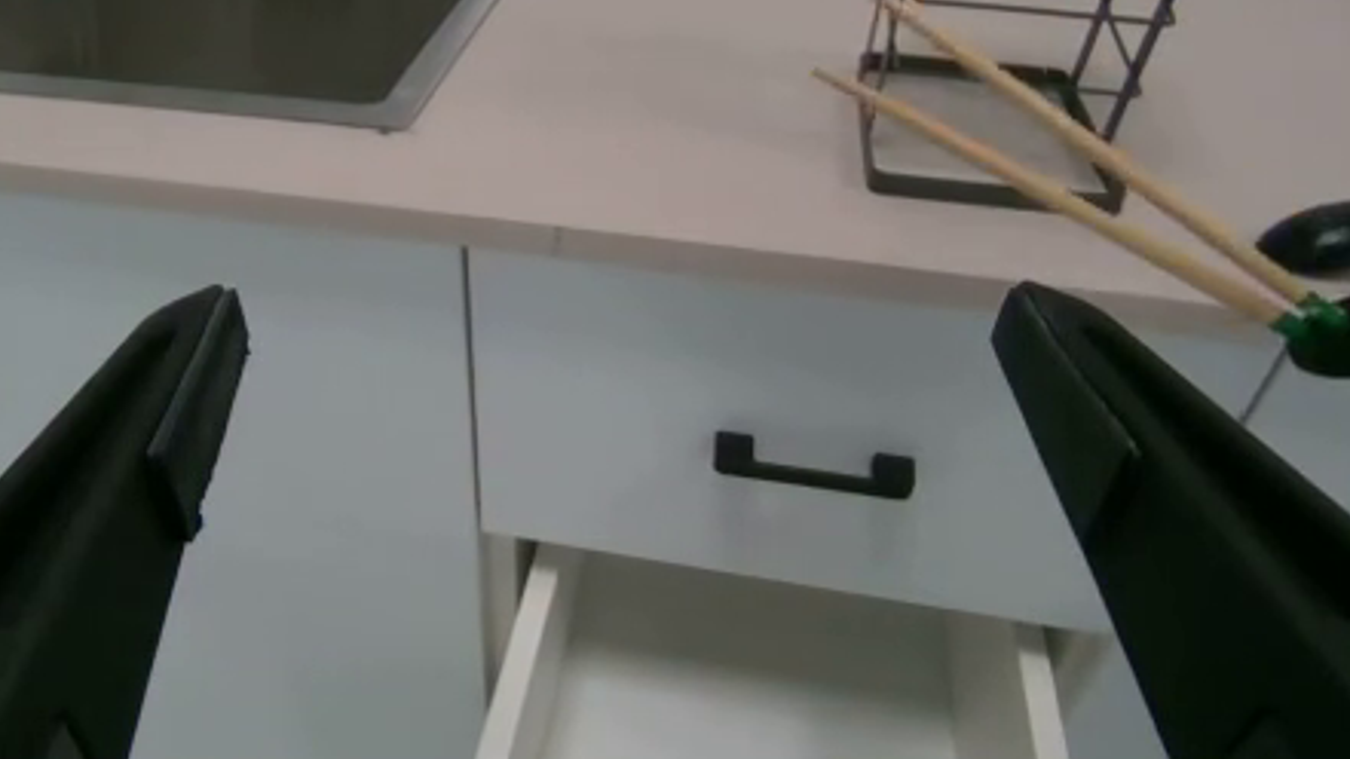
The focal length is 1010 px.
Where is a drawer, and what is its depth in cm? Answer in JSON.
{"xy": [751, 729], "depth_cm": 71.8}
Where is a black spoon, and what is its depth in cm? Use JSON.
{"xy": [1330, 240], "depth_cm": 43.4}
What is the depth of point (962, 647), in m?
0.723
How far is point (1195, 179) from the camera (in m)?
0.507
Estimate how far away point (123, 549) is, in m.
0.096
